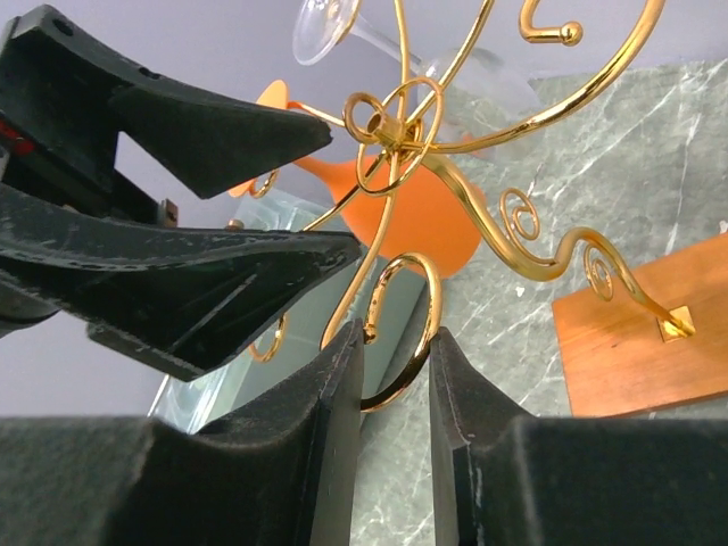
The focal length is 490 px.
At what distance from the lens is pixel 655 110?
466 millimetres

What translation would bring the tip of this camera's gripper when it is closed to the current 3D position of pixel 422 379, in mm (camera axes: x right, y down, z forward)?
(63, 114, 462)

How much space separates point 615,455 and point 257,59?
2.442 feet

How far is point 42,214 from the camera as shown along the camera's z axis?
150 mm

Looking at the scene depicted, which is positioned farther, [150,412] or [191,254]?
[150,412]

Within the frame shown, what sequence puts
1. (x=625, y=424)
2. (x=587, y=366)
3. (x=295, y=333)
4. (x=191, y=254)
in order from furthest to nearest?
(x=295, y=333)
(x=587, y=366)
(x=191, y=254)
(x=625, y=424)

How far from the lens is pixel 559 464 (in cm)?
3.2

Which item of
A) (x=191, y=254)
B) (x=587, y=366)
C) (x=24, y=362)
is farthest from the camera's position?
(x=24, y=362)

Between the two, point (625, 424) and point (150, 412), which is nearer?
point (625, 424)

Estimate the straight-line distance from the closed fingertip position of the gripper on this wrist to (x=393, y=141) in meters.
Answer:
0.100

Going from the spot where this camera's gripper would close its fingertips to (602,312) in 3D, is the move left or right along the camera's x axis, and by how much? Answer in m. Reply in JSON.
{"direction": "right", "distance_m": 0.206}

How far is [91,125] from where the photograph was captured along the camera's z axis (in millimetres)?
212

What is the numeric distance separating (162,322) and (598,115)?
50.9 cm

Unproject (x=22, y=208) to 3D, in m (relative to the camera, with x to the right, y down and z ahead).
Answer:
(-0.094, -0.018, 0.146)

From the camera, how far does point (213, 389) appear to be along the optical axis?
57.1 centimetres

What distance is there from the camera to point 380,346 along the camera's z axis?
63.8 cm

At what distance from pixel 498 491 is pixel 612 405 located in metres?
0.411

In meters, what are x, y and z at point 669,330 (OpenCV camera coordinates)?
(0.247, 0.047, 0.375)

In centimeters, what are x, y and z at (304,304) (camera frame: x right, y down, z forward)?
(-6.6, 3.5, 56.9)

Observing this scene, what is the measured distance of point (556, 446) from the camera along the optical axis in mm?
33

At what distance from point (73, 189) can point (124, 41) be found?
510 mm

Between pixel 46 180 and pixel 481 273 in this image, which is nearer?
pixel 46 180

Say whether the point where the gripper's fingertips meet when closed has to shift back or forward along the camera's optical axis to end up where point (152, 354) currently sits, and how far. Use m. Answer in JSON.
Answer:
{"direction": "forward", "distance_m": 0.035}

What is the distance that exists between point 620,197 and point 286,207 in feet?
1.179

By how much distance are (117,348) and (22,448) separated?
0.160 m

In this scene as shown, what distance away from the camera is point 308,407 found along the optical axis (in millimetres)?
84

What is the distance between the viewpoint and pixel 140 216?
0.229 metres
